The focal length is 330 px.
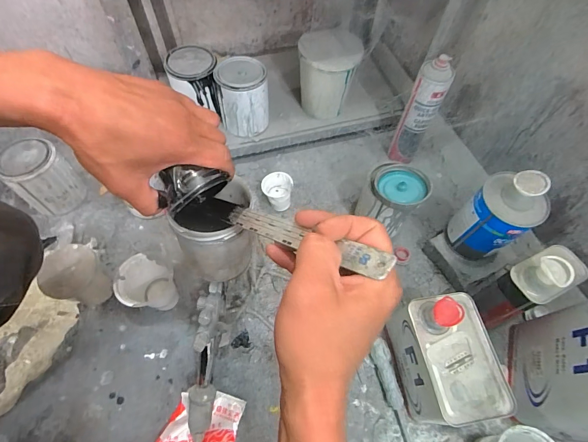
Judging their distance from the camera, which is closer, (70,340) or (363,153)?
(70,340)

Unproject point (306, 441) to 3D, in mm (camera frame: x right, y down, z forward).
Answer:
(7, 126, 187)

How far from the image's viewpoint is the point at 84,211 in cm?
72.4

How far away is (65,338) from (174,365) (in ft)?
0.692

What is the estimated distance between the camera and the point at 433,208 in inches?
29.91

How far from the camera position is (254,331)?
23.91 inches

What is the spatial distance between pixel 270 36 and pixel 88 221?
698mm

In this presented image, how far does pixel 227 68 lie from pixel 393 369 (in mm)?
659

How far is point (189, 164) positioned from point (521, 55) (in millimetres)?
658

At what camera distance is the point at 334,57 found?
2.213 ft

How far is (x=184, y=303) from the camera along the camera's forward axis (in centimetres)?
62.6

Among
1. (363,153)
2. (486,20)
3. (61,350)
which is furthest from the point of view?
(363,153)

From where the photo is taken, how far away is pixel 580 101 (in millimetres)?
538

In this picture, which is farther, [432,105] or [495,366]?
[432,105]

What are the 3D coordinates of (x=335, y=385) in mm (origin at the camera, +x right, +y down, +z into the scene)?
(25, 98, 194)

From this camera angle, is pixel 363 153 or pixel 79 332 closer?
pixel 79 332

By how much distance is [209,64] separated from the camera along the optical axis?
68.3 cm

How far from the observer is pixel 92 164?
256mm

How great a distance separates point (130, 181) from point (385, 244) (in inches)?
8.35

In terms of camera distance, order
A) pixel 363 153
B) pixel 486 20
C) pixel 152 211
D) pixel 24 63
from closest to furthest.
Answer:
pixel 24 63, pixel 152 211, pixel 486 20, pixel 363 153

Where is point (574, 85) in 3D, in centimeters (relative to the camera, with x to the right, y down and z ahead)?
(46.1, -22.2, 53.8)

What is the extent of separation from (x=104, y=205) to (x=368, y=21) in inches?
27.75

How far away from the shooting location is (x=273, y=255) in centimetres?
26.9
